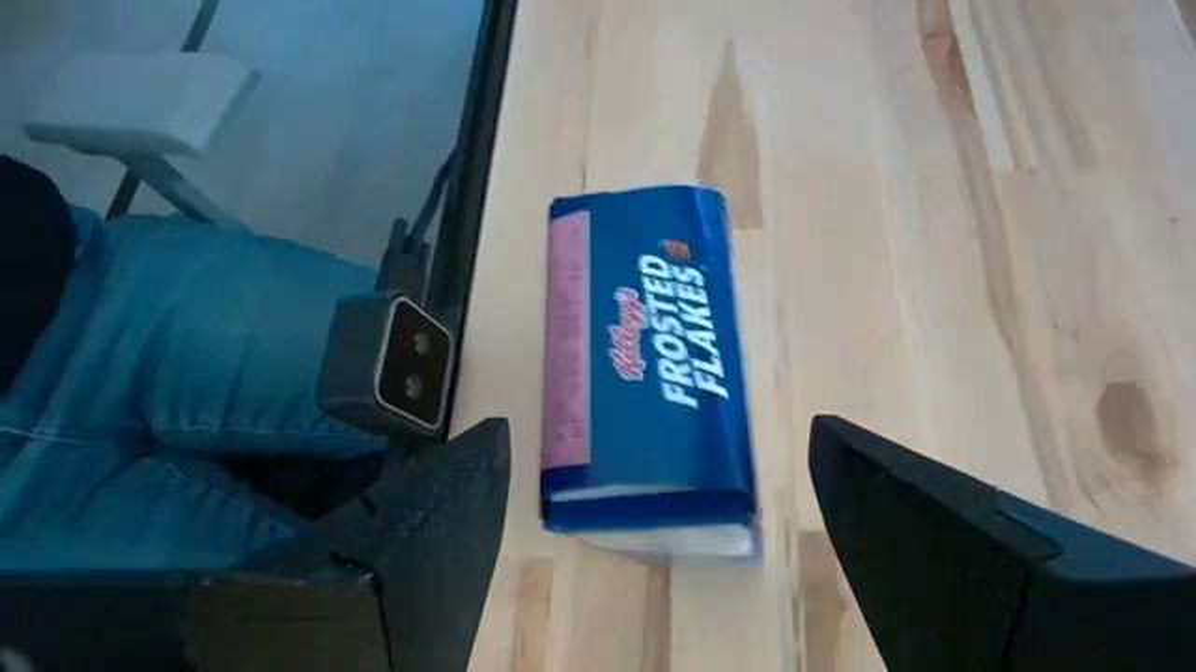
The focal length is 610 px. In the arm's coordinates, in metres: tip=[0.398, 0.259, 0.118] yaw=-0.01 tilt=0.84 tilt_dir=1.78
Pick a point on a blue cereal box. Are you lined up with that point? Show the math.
Blue cereal box: pixel (645, 450)
Going straight down, the gripper lands at: (669, 439)
Error right in the image ≈ -0.004 m
Error up in the image ≈ -0.002 m
Image right, in the arm's axes = (cos(yaw), sin(yaw)) = (cos(-0.01), sin(-0.01)) = (1.000, -0.010)
Image up, in the arm's axes = (-sin(yaw), cos(yaw)) = (0.010, 1.000)
Move = error right × image right + error up × image up = -0.004 × (1.000, -0.010) + (-0.002) × (0.010, 1.000) = (-0.004, -0.002) m
Target = tip + move = (0.398, 0.259) + (-0.004, -0.002) = (0.394, 0.257) m
Length of the move = √((-0.004)² + (-0.002)²) = 0.004 m
Lined up (within 0.02 m)? 0.004 < 0.02, so yes
